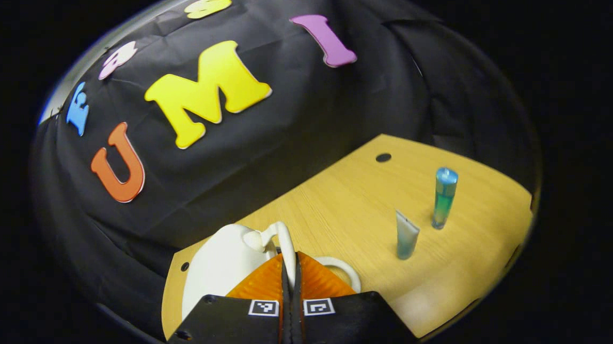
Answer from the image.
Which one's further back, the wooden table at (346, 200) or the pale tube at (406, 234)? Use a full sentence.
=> From the camera's viewpoint, the farther of the wooden table at (346, 200) and the pale tube at (406, 234) is the wooden table.
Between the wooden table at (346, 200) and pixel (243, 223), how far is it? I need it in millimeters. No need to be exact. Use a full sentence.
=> The distance from pixel (243, 223) to the wooden table at (346, 200) is 347 mm.
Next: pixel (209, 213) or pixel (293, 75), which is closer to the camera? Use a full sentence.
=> Of pixel (209, 213) and pixel (293, 75), nearest the camera position is pixel (293, 75).
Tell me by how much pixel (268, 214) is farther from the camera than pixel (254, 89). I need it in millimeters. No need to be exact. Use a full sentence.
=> Pixel (268, 214) sits deeper in the scene than pixel (254, 89), by 102 mm.
